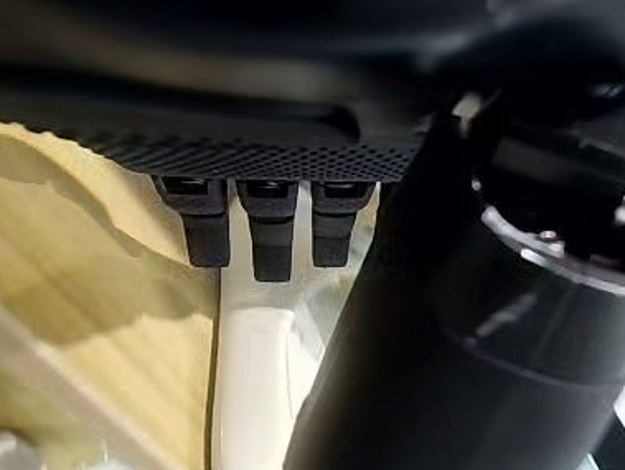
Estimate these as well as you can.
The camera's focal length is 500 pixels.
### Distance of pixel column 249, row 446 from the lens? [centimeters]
Approximately 15.6 cm

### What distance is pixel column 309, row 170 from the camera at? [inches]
Approximately 3.2 in

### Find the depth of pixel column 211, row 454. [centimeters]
Approximately 15.5 cm

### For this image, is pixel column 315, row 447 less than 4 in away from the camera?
Yes

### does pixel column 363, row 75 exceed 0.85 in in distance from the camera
Yes

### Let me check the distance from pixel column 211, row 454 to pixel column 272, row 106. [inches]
Approximately 5.2 in

